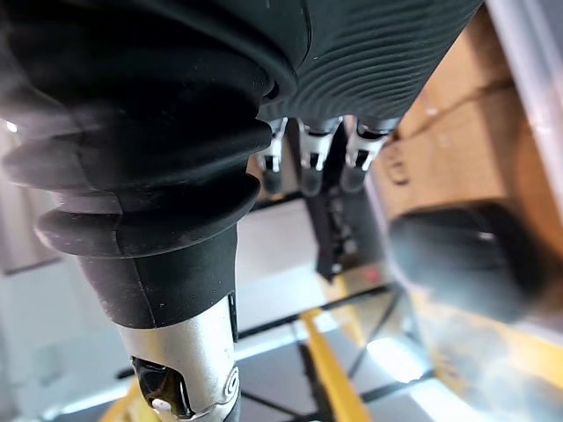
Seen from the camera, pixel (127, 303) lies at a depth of 71 mm.
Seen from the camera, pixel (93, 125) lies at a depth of 48 mm.
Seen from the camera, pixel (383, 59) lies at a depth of 70 mm.
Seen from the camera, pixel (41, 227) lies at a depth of 63 mm.
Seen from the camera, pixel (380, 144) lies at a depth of 143 mm.
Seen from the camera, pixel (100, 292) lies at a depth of 72 mm.
